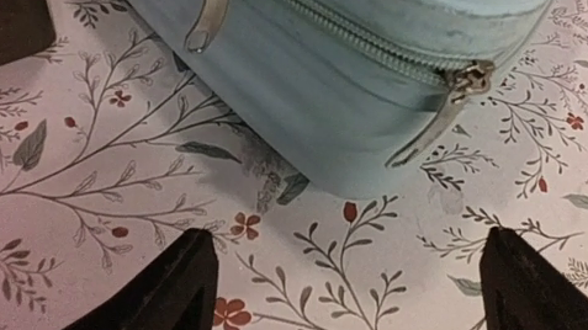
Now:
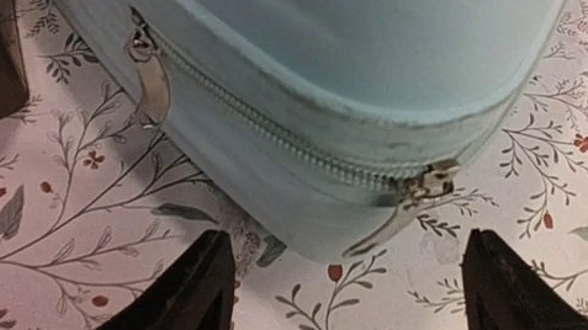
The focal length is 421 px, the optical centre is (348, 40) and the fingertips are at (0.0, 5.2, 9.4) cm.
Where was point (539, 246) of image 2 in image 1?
[535, 207]
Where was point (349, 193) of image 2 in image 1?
[400, 93]
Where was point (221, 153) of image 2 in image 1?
[261, 80]
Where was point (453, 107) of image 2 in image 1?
[498, 5]
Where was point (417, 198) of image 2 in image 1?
[463, 88]
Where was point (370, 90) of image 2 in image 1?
out of view
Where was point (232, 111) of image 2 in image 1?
[307, 14]
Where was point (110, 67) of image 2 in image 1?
[144, 11]
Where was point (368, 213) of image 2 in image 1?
[410, 120]
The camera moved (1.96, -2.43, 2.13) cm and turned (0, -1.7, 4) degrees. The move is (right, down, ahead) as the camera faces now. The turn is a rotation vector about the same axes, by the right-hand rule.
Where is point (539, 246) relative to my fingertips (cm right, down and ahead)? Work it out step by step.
Match in image 1: (535, 207)
Lens distortion: too large to triangulate
Estimated depth ~ 20.8 cm
Right of the camera ~ 11.1 cm
Down from the camera ~ 12.1 cm
From the fingertips = (right, down, depth) - fingertips = (11.1, 12.1, 20.8) - (0.0, 5.2, 9.4) = (11.1, 6.9, 11.4) cm
Between the fingers? no
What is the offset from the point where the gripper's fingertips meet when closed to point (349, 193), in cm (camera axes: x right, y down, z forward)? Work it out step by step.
Match in image 1: (400, 93)
Lens distortion: small
With the camera's turn undone = (400, 93) rotated by (0, 1.7, -4) degrees = (416, 89)
Disparity in y = 89 - 193 = -104 px
Pixels from centre = 89 - 40 = 49 px
Depth = (focal length * move down - pixels from centre * move ahead) / disparity = (421 * (-2.43) - 49 * 2.13) / (-104) = (-1023.03 - 104.37) / (-104) = -1127.4 / (-104) = 10.8 cm
Right of the camera ~ 0.0 cm
Down from the camera ~ 4.1 cm
From the fingertips = (right, down, depth) - fingertips = (0.0, 4.1, 10.8) - (0.0, 5.2, 9.4) = (0.0, -1.1, 1.4) cm
Between the fingers? no
